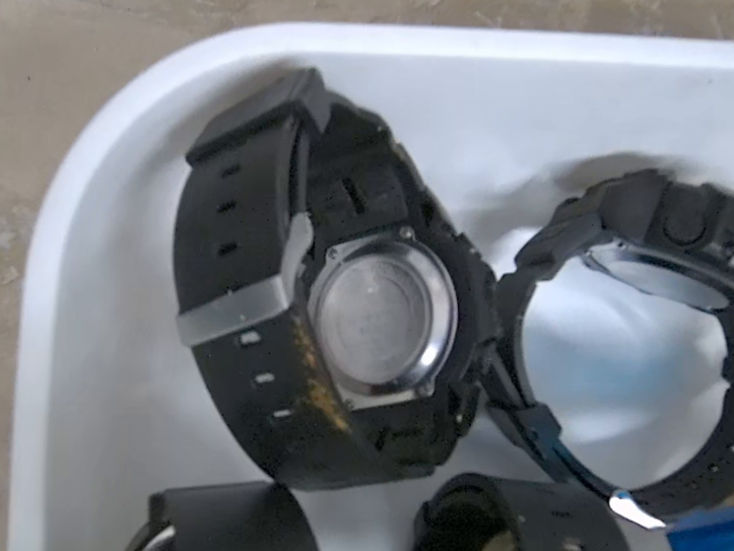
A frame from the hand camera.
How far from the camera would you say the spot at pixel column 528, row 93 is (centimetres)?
14.1 cm, roughly.
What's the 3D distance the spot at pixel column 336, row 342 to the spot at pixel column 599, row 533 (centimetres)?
About 7.0 cm.
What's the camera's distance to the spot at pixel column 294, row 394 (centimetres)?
The depth is 10.2 cm.
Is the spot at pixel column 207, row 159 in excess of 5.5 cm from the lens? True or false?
true
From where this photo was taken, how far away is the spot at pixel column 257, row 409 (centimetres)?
Looks like 10.4 cm.
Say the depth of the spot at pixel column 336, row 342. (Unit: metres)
0.159 m or so.
